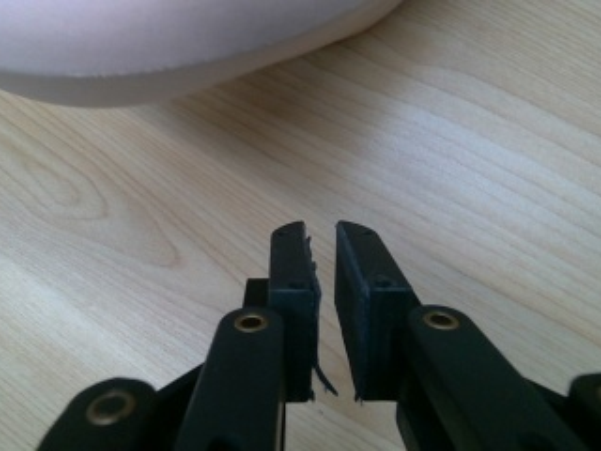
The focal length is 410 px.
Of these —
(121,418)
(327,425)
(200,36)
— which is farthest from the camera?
(327,425)

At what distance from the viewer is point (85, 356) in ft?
0.502

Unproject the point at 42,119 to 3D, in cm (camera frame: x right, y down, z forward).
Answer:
(-11.2, -4.6, 17.2)

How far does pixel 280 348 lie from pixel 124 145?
0.136 metres

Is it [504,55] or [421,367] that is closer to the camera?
[421,367]

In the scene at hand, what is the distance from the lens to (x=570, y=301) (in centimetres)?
15.4

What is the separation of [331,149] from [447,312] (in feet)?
0.344

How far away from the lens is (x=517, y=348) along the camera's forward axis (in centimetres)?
15.1

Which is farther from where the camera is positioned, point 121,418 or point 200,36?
point 200,36

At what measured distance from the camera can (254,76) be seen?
174mm

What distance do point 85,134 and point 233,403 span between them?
0.156 meters

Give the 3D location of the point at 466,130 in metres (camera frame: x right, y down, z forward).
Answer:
(0.067, -0.038, 0.167)

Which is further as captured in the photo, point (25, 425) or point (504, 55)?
point (504, 55)

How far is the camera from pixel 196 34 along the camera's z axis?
74 millimetres

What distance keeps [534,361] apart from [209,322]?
0.120 meters

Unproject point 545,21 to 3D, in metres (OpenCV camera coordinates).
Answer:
(0.103, -0.086, 0.175)

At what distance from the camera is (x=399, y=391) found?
78mm

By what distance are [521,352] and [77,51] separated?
6.44 inches

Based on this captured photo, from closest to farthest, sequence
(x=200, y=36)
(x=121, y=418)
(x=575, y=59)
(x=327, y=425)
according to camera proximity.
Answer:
(x=121, y=418), (x=200, y=36), (x=327, y=425), (x=575, y=59)

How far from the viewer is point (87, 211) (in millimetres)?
164

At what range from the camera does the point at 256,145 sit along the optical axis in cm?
16.8

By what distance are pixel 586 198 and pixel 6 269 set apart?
23.2 centimetres

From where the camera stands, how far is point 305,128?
16.9 centimetres
